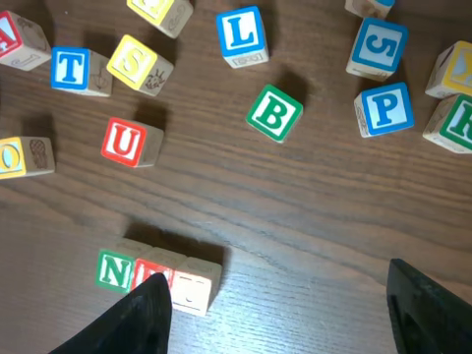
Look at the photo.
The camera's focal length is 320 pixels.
**Suppose you tipped the photo onto its side so its top edge faced right. Which of the yellow-faced cube at (469, 63) or the yellow cube at (17, 161) would sit nearer the left edge?
1: the yellow cube
2: the yellow-faced cube**
1: the yellow cube

**Which direction, left or right, must x grow across the image so that the yellow cube at (17, 161) gets a larger x than the yellow-faced cube at (469, 63)?
1: right
2: left**
2: left

**Starting a slow upward pan at the bottom of the picture, which would a viewer see before the other: the yellow cube at (17, 161) or the yellow-faced cube at (469, 63)?
1: the yellow-faced cube
2: the yellow cube**
2: the yellow cube

